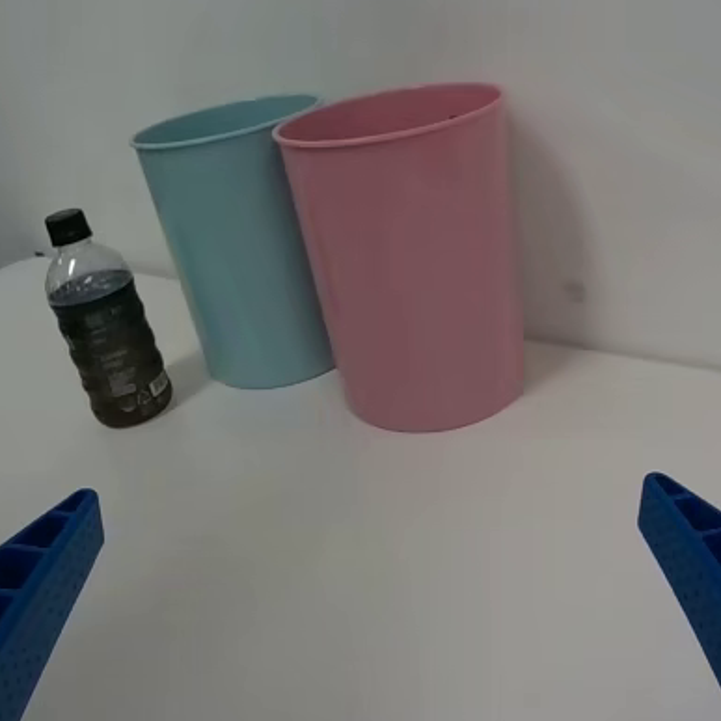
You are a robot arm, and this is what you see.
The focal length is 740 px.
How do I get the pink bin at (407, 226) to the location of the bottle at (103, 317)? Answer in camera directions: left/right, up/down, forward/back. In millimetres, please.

Left 229 millimetres, then down 61 millimetres, then forward 105 millimetres

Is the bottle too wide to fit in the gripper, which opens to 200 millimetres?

No

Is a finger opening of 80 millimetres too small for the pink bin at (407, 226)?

Yes

